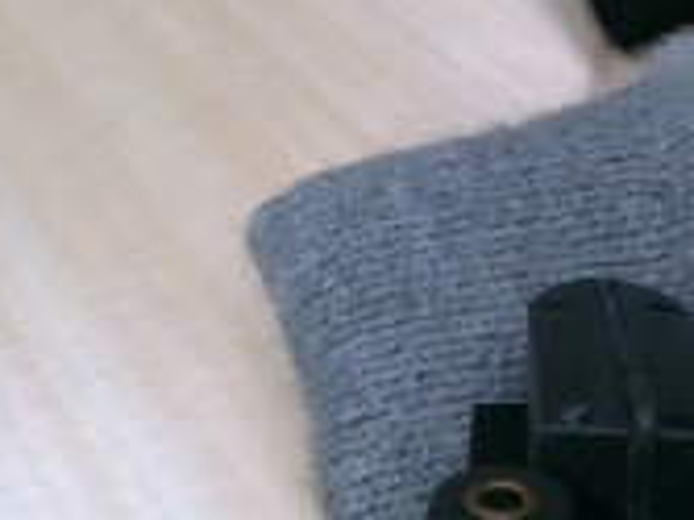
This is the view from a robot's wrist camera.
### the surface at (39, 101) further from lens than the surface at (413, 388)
yes

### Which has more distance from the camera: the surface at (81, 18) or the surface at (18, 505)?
the surface at (81, 18)

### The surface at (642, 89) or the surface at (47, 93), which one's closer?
the surface at (642, 89)

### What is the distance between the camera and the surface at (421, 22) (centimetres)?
around 16.6 centimeters

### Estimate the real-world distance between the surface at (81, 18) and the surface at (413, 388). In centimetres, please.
around 11.2 centimeters

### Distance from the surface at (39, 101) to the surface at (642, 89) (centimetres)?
around 10.9 centimeters

